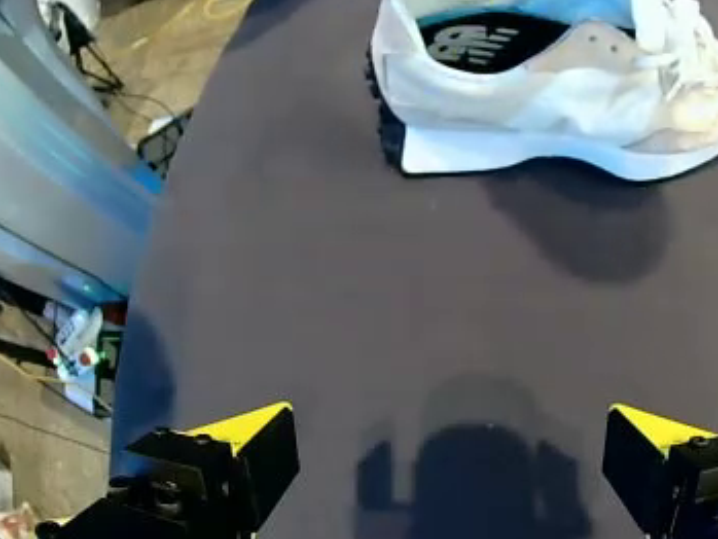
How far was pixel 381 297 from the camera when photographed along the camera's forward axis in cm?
27.2

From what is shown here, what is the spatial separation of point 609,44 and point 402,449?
26.1cm

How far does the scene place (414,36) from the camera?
0.22 meters

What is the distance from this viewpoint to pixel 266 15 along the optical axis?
41.6 centimetres

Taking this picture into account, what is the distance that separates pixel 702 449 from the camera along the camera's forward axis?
60 mm

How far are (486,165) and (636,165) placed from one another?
0.337 ft

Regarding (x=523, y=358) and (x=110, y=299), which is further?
(x=110, y=299)

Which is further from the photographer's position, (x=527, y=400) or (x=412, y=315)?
(x=412, y=315)

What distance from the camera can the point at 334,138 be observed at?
0.33 metres

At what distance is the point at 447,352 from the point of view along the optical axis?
0.25 m

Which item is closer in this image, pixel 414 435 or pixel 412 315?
pixel 414 435

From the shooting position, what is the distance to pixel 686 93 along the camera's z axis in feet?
0.64

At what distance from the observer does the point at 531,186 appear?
267 mm

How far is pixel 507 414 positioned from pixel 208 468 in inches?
7.73

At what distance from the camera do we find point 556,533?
0.643 ft

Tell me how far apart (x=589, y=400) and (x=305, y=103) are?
0.31 meters

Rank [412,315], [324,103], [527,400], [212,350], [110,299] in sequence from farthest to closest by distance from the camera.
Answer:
[110,299] → [324,103] → [212,350] → [412,315] → [527,400]

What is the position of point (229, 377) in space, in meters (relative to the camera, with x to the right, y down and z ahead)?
(-0.092, 0.074, 0.286)

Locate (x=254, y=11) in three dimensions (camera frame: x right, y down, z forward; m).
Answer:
(-0.136, -0.290, 0.426)

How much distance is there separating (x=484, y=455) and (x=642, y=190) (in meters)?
0.20

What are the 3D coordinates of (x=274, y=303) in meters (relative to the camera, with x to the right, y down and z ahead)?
(-0.058, 0.023, 0.293)

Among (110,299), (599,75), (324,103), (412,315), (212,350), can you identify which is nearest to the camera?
(599,75)

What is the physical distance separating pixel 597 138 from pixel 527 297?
10.7 centimetres
